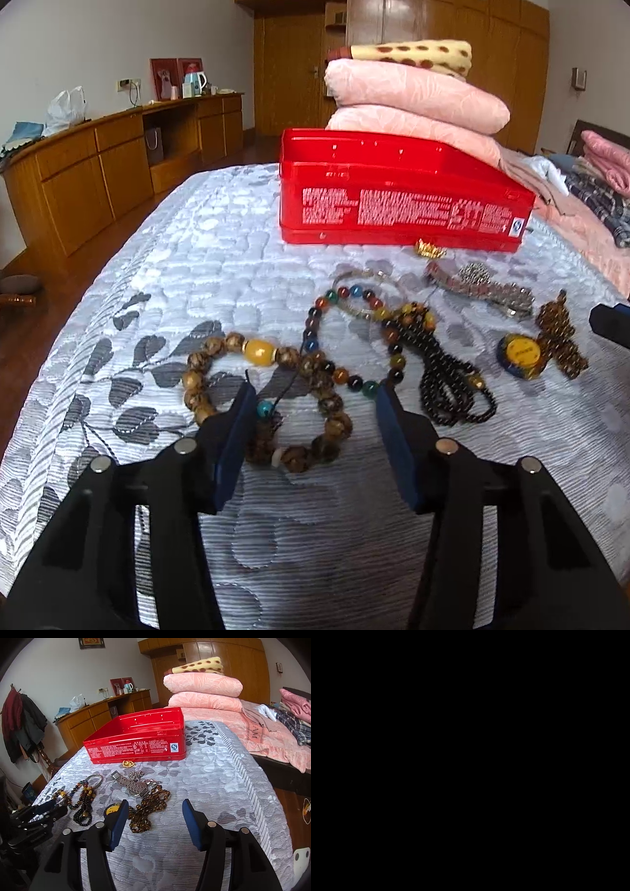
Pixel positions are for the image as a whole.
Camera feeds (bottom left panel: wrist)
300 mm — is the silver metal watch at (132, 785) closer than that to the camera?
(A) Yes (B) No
(A) Yes
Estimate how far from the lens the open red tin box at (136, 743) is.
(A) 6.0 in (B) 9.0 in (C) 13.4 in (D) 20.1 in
(B) 9.0 in
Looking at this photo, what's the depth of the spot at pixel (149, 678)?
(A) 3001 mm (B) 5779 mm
(A) 3001 mm
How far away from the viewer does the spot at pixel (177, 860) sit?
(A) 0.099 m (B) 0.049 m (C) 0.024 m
(A) 0.099 m
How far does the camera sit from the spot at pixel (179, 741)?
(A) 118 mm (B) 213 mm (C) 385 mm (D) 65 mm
(B) 213 mm
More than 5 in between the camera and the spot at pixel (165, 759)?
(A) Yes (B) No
(A) Yes
